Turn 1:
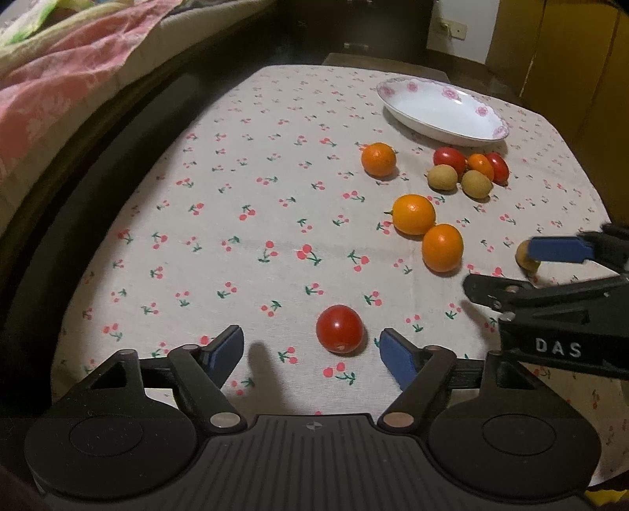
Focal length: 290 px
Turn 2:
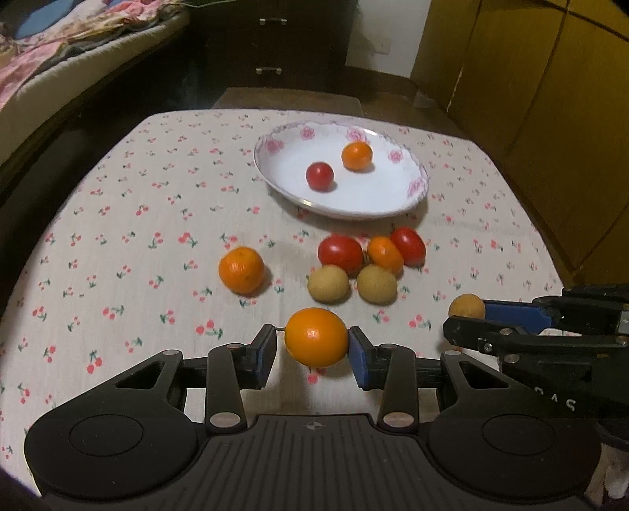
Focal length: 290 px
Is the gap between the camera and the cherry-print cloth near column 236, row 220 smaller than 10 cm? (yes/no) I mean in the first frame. No
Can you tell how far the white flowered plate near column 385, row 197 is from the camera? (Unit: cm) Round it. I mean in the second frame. 31
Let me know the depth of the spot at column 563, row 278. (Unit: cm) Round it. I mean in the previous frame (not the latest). 21
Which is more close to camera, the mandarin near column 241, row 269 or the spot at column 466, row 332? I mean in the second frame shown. spot at column 466, row 332
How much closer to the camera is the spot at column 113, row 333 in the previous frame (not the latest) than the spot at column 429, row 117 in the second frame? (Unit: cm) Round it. 102
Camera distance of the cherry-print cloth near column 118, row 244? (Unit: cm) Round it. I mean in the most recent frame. 23
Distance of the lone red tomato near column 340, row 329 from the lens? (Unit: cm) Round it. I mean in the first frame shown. 17
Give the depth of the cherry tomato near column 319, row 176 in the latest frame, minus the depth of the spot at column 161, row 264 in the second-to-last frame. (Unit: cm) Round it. 7
